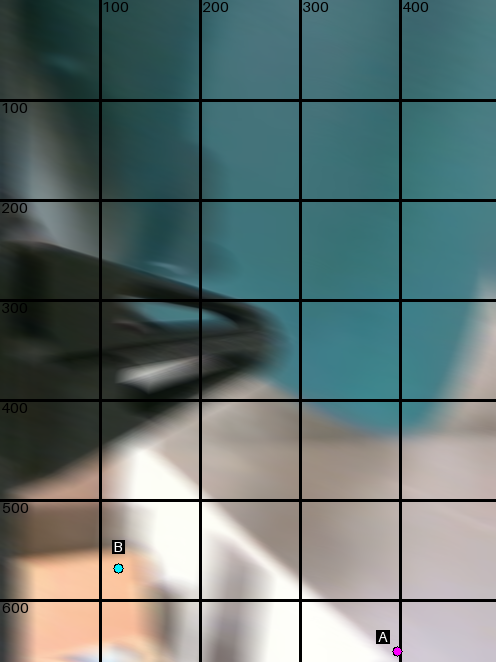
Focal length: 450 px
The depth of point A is 37.4 centimeters.
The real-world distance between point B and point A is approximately 48.8 centimeters.
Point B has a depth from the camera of 72.1 centimeters.
